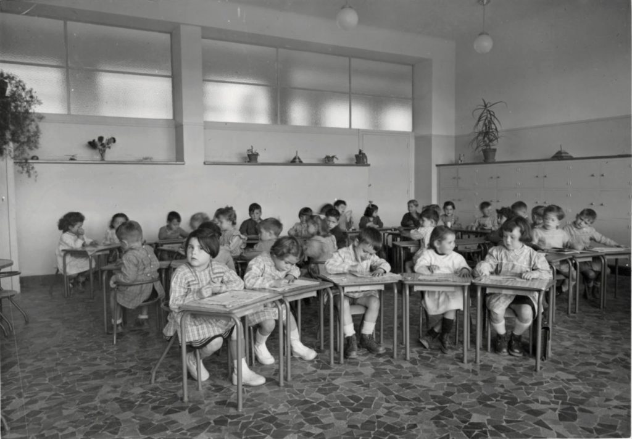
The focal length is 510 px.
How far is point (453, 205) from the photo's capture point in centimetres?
871

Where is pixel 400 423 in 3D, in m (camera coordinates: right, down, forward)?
(0.49, 1.18, 2.94)

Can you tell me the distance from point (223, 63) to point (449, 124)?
5126mm

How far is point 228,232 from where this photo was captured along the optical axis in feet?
19.9

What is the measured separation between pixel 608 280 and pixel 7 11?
31.2 ft

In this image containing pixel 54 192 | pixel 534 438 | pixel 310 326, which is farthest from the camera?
pixel 54 192

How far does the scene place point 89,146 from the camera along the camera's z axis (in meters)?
8.09

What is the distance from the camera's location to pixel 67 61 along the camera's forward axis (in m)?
7.97

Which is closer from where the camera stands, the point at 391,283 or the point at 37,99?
the point at 391,283

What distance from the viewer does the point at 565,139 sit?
9.03 m

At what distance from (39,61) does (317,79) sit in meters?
4.94

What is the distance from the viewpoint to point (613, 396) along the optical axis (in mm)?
3248

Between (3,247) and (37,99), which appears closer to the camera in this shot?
(3,247)

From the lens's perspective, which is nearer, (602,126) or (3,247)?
(3,247)

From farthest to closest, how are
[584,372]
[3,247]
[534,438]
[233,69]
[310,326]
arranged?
1. [233,69]
2. [3,247]
3. [310,326]
4. [584,372]
5. [534,438]

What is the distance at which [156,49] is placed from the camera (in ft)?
28.3

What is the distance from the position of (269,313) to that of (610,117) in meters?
7.28

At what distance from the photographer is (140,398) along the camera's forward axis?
3314 millimetres

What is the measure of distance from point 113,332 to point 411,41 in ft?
28.0

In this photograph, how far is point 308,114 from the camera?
33.4ft

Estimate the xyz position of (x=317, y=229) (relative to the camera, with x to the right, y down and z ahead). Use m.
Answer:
(0.02, 0.11, 5.47)

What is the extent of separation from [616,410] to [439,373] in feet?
3.63

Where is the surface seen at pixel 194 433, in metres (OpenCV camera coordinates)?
(-0.68, 1.20, 2.83)
